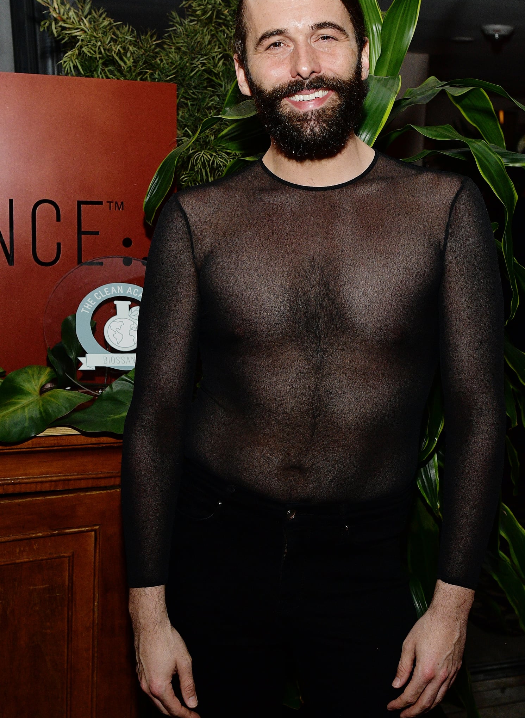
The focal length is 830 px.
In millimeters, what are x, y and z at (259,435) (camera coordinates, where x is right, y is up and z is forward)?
(-4, -109, 1185)

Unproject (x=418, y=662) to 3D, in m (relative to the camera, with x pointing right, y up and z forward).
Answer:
(0.21, -0.41, 1.12)

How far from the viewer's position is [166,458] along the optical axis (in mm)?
1234

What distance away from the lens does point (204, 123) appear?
1.51 metres

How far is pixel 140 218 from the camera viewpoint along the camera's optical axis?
1.79 m

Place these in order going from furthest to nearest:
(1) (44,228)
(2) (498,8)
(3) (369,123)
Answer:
(2) (498,8) → (1) (44,228) → (3) (369,123)

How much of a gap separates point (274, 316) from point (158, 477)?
295 millimetres

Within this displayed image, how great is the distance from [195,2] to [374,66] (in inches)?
23.0

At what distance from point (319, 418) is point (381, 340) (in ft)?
0.46

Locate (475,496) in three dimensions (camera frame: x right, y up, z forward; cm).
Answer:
(29, -19, 113)

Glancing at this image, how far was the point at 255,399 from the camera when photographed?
3.88ft

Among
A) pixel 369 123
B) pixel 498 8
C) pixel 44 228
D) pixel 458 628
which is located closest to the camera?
pixel 458 628

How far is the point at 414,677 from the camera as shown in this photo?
3.69 feet

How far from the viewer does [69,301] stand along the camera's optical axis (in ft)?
5.39

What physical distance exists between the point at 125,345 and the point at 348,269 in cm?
59

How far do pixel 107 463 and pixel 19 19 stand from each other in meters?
1.17

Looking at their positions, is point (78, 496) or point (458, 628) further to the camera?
point (78, 496)

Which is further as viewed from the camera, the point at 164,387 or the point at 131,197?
the point at 131,197

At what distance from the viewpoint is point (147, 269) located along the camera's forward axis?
4.10ft

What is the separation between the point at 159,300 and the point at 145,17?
16.6 feet

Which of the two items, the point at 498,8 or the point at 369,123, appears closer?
the point at 369,123

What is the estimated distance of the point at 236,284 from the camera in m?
1.18

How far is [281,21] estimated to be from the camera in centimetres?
120
